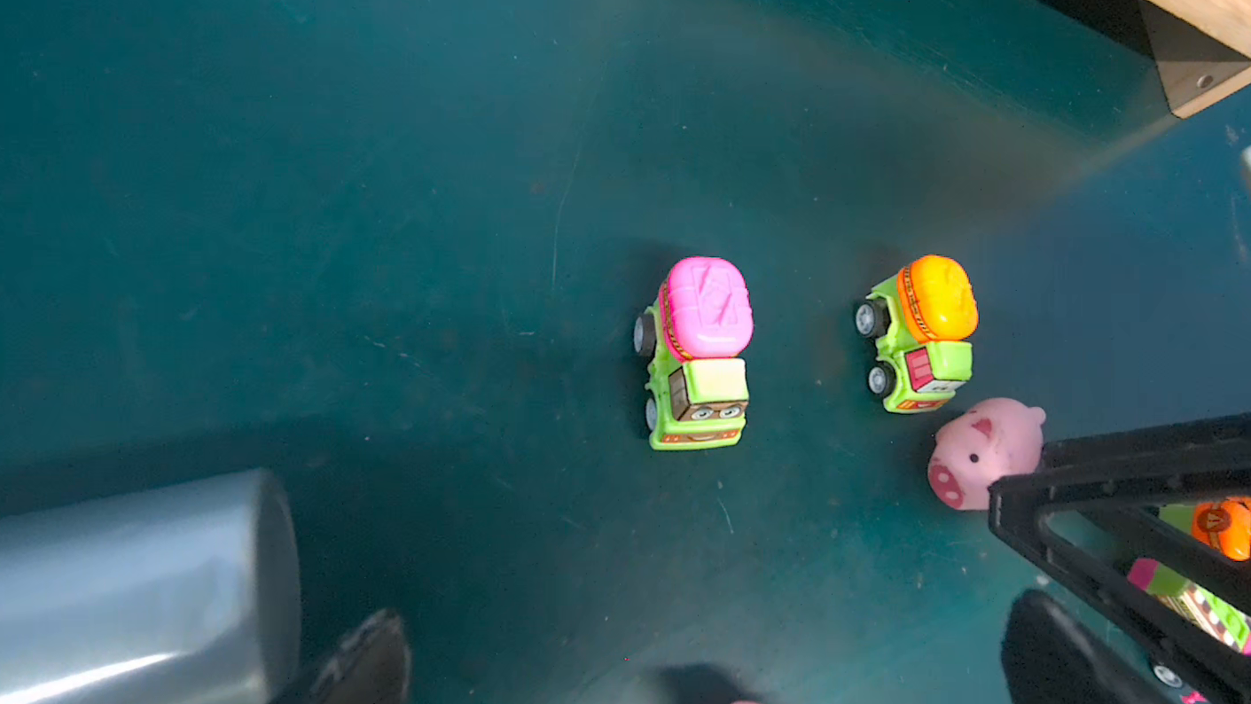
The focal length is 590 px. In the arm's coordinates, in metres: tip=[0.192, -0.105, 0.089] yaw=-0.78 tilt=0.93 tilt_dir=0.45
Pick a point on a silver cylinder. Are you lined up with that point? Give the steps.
Silver cylinder: pixel (89, 630)
Where the gripper would land if lowered vertically: (572, 600)
Offset right in the picture: about -0.088 m
Offset up in the picture: about 0.001 m
Picture right, in the arm's axes = (cos(yaw), sin(yaw)) = (cos(-0.78), sin(-0.78)) = (0.711, -0.703)
Picture up, in the arm's axes = (-sin(yaw), cos(yaw)) = (0.703, 0.711)
Move = offset right * picture right + offset up * picture up = -0.088 * (0.711, -0.703) + 0.001 * (0.703, 0.711) = (-0.062, 0.063) m
Goal = tip + move = (0.192, -0.105) + (-0.062, 0.063) = (0.130, -0.042) m
Length of the move = sqrt((-0.062)^2 + 0.063^2) = 0.088 m
Lined up (within 0.02 m)? 0.088 >= 0.02, so no
